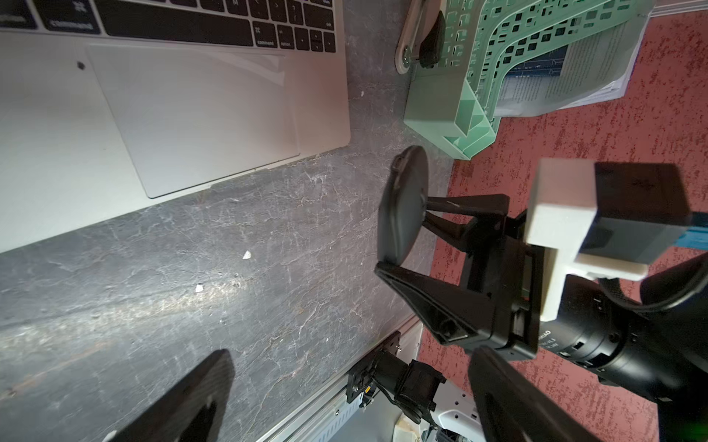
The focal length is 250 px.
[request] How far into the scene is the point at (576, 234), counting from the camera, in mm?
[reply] 107 millimetres
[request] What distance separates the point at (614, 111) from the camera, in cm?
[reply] 54.1 centimetres
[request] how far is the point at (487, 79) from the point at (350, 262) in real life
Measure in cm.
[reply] 44.0 centimetres
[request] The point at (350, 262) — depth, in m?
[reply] 0.400 metres
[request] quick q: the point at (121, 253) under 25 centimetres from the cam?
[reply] yes
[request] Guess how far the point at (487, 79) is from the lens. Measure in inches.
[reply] 19.6 inches
